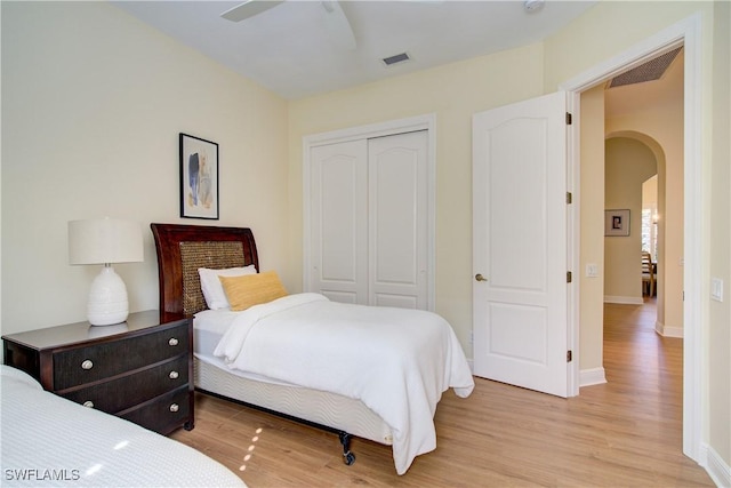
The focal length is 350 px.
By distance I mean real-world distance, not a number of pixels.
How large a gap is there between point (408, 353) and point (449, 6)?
7.94ft

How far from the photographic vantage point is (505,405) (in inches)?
103

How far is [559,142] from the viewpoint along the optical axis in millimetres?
2709

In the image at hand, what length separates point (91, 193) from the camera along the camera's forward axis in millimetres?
2316

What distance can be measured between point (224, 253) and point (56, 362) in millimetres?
1545

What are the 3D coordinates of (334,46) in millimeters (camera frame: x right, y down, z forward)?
(-272, -1714, 2994)

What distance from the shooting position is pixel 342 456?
6.56ft

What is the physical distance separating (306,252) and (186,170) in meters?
1.60

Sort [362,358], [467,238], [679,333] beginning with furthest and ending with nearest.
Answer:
[679,333]
[467,238]
[362,358]

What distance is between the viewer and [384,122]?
3619 millimetres

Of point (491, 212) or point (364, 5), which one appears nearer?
point (364, 5)

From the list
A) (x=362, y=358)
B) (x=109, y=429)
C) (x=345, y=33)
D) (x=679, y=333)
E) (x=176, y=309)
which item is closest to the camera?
(x=109, y=429)

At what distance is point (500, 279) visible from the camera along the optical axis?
300 centimetres

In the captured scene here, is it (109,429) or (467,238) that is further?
(467,238)

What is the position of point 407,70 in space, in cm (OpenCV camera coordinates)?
(41, -173, 344)

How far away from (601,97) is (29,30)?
13.7 feet

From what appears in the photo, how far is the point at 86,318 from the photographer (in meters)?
2.27

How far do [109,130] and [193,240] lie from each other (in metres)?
0.96

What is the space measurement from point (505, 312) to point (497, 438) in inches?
43.0

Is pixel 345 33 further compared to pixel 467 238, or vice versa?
pixel 467 238

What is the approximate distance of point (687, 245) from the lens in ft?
6.45

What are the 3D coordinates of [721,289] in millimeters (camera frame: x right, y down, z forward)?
(1817, 233, 1764)

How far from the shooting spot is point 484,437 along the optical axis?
7.18ft
